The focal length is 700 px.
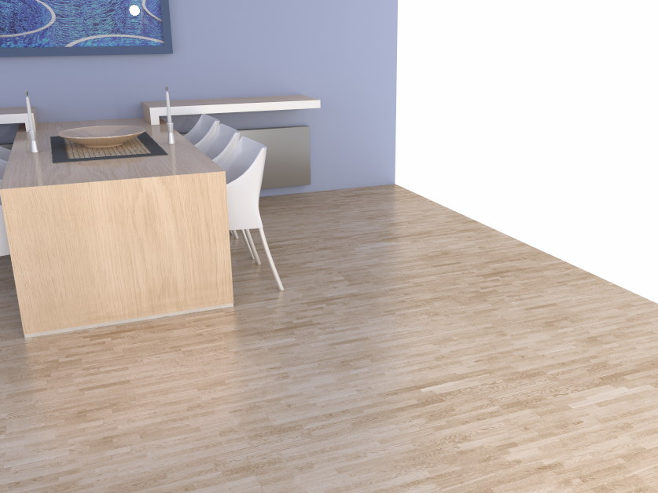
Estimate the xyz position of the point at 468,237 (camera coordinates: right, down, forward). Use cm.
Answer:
(96, -6, 478)

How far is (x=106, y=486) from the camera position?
2.24 metres

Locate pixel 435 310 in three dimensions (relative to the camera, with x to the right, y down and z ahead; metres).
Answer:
(0.55, 0.33, 3.56)

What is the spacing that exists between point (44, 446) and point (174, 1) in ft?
12.6

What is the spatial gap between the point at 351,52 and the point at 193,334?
11.3 ft

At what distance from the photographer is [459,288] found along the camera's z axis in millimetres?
3857

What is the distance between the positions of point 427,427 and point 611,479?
642mm

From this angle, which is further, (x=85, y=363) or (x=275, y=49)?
(x=275, y=49)

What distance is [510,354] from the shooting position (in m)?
3.07

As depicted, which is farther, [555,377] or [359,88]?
[359,88]

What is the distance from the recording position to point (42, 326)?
11.0 ft

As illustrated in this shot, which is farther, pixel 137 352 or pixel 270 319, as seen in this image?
pixel 270 319

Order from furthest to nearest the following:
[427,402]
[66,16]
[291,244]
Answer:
[66,16]
[291,244]
[427,402]

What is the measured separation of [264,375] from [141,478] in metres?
0.77

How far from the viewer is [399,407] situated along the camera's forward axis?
8.74 ft

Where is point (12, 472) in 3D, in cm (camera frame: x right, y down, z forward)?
(-104, 75, 232)

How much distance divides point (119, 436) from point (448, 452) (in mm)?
1172

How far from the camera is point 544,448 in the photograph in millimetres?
2381

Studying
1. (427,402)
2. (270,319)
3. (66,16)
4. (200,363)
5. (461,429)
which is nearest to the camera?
(461,429)

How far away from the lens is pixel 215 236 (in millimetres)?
3520

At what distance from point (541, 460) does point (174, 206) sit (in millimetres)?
2040

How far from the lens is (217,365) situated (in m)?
3.03

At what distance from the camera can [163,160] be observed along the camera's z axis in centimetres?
374
